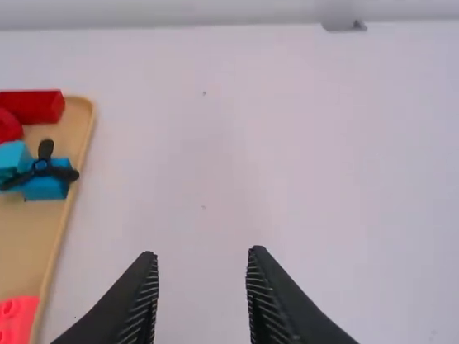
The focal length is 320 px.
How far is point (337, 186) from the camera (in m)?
0.284
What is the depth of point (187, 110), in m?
0.356
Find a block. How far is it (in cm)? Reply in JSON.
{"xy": [34, 106], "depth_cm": 32.3}
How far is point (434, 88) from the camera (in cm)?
38.6
